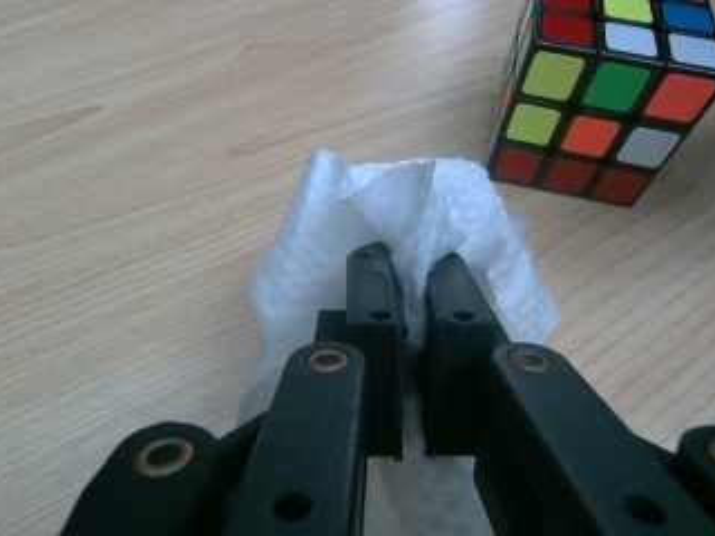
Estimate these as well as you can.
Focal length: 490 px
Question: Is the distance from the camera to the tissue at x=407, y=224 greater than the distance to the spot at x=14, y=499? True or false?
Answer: false

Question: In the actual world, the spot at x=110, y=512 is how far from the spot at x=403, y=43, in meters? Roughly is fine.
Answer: I get 0.23m.

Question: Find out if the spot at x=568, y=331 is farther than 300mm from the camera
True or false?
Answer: false

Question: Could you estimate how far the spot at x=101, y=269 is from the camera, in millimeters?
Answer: Around 158mm.

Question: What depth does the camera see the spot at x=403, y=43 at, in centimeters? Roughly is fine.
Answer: 23cm from the camera.

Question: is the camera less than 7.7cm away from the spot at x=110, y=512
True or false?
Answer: true

